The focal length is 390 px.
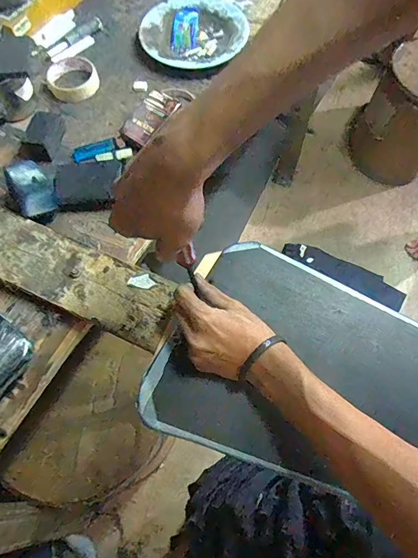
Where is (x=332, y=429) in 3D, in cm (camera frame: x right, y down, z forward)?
(10.8, 13.1, 33.3)

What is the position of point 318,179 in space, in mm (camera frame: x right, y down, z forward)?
(476, -434, 1713)

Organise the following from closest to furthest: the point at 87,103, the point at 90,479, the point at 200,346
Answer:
the point at 200,346, the point at 87,103, the point at 90,479

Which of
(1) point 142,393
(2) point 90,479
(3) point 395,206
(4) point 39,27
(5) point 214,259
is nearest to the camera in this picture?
(1) point 142,393

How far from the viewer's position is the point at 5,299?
0.531 metres

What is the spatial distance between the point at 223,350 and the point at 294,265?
169 millimetres

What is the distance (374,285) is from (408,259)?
183 millimetres

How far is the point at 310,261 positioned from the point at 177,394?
1.100 meters

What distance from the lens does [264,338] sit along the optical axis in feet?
1.317

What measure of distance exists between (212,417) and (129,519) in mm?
902

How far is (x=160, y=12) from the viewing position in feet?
2.517

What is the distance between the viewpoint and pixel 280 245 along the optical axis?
1.616 metres

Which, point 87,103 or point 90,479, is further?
point 90,479

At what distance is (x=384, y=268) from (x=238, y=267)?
46.58 inches

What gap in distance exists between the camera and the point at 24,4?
74.7cm

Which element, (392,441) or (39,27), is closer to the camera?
(392,441)

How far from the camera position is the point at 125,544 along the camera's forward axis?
108.6cm

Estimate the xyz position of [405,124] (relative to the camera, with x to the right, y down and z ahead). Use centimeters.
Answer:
(74.0, -58.0, 147.9)

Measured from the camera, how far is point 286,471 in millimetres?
397

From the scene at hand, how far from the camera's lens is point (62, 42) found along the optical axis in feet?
2.486

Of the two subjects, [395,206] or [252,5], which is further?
[395,206]

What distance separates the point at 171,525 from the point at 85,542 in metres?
0.242

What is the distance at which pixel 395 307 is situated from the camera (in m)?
1.468
